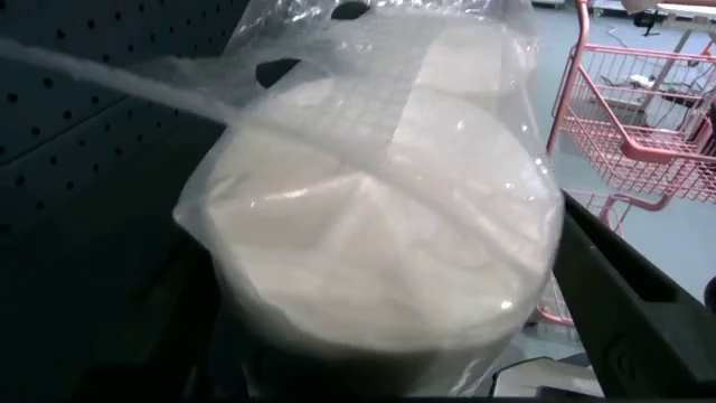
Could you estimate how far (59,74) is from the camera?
0.885 feet

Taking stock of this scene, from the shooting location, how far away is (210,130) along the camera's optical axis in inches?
15.33

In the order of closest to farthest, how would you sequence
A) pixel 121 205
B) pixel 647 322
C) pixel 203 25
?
pixel 647 322 → pixel 121 205 → pixel 203 25

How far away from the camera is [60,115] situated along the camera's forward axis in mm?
277

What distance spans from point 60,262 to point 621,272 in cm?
32.1

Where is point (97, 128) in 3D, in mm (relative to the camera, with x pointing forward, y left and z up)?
(305, 214, 66)

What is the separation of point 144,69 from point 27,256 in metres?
0.18

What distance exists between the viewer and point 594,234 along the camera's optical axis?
9.7 cm

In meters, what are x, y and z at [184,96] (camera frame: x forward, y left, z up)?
(0.377, 0.176, 0.114)

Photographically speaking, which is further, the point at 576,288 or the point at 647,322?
the point at 576,288

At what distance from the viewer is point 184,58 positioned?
37.3cm

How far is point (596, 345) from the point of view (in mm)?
87

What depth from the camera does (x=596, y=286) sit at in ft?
0.29

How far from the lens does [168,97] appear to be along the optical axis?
360 mm

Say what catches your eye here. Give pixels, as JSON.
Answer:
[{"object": "pink cart", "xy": [649, 112]}]

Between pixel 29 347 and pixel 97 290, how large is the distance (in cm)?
4.4

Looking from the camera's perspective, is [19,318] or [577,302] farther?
[19,318]

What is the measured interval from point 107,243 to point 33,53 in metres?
0.14
